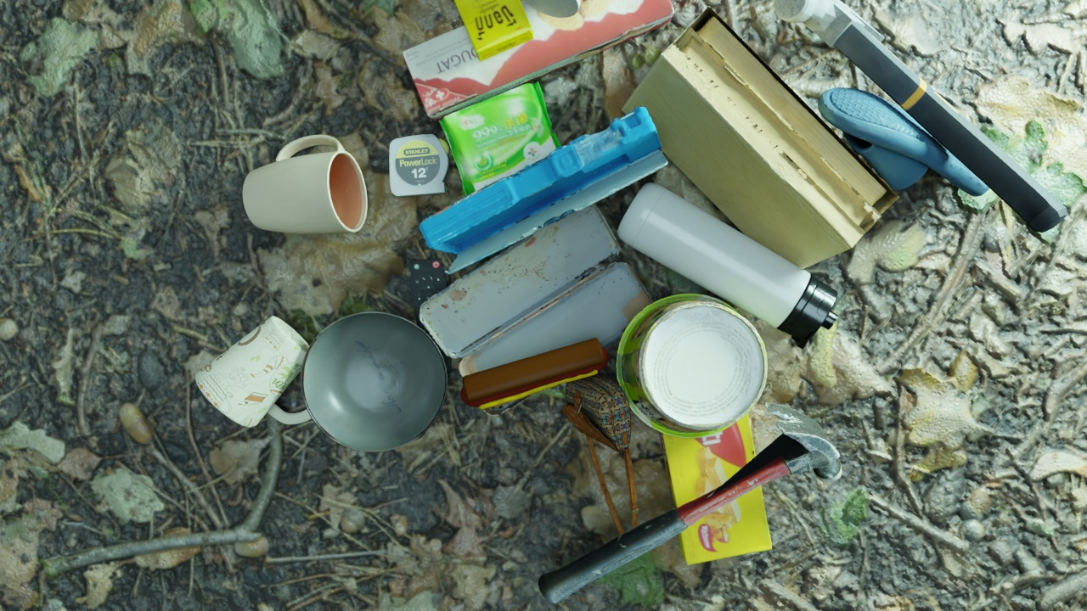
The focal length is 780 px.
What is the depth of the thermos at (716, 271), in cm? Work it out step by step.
Opposite edges: (628, 205), (832, 325)
Physical span across the line of sight ≈ 24.3 cm
Span in the image = √((832 - 628)² + (325 - 205)²) = 237 px
Distance = focal length × physical span / span in the image = 780 × 24.3 / 237 = 80.0 cm
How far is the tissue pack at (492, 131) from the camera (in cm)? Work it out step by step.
Opposite edges: (452, 156), (549, 117)
Physical span across the line of sight ≈ 10.9 cm
Span in the image = √((549 - 452)² + (156 - 117)²) = 105 px
Distance = focal length × physical span / span in the image = 780 × 10.9 / 105 = 81.0 cm
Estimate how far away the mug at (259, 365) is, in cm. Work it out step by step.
Opposite edges: (216, 408), (295, 330)
Physical span across the line of sight ≈ 11.9 cm
Span in the image = √((295 - 216)² + (408 - 330)²) = 111 px
Distance = focal length × physical span / span in the image = 780 × 11.9 / 111 = 83.6 cm
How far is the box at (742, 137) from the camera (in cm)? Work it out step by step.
Opposite edges: (660, 54), (852, 247)
Physical span across the line of sight ≈ 26.7 cm
Span in the image = √((852 - 660)² + (247 - 54)²) = 272 px
Distance = focal length × physical span / span in the image = 780 × 26.7 / 272 = 76.6 cm
